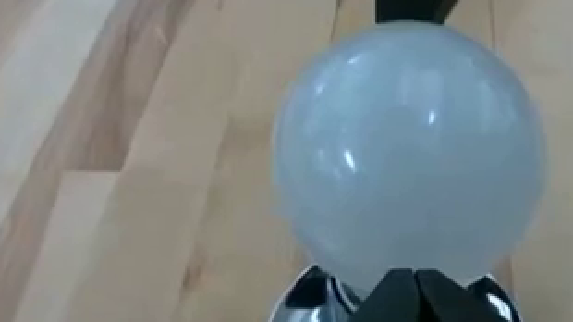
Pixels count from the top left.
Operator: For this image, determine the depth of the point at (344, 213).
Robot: 4.6 in
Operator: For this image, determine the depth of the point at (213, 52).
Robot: 13.7 in
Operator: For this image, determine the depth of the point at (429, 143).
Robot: 4.5 in
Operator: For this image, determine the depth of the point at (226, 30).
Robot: 14.1 in
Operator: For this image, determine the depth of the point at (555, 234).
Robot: 9.7 in
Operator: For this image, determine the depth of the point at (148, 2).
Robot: 15.1 in
